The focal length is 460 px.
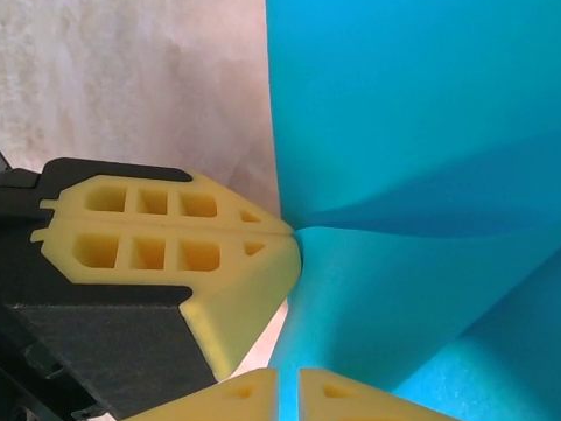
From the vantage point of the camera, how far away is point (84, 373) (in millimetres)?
99

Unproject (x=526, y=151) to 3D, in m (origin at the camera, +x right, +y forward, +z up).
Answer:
(0.046, 0.084, 0.011)

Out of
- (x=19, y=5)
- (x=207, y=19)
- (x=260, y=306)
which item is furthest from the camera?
(x=19, y=5)

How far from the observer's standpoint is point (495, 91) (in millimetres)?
87

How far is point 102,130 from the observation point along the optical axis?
0.738 ft

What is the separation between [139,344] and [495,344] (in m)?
0.074

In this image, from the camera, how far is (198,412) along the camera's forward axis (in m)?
0.071

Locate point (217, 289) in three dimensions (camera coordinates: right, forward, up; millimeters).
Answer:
(-14, 99, -17)

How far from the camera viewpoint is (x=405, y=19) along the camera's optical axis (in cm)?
9.8

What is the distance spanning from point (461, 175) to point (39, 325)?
0.297 feet

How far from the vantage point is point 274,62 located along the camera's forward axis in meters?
0.130

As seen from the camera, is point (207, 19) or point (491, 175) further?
point (207, 19)

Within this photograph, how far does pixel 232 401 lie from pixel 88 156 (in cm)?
20.2

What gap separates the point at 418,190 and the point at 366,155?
0.053 ft

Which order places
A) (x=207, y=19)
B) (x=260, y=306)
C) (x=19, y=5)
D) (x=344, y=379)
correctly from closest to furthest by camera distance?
1. (x=344, y=379)
2. (x=260, y=306)
3. (x=207, y=19)
4. (x=19, y=5)

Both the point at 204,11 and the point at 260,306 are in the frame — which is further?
the point at 204,11

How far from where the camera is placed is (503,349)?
0.092 meters

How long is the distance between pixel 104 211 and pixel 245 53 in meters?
0.064

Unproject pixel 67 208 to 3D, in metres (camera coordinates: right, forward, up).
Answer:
(-0.051, 0.110, 0.001)

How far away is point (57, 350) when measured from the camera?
94 mm

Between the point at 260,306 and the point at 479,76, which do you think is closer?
the point at 479,76

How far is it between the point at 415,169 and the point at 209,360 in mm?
62

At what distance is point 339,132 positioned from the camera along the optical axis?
11.6cm
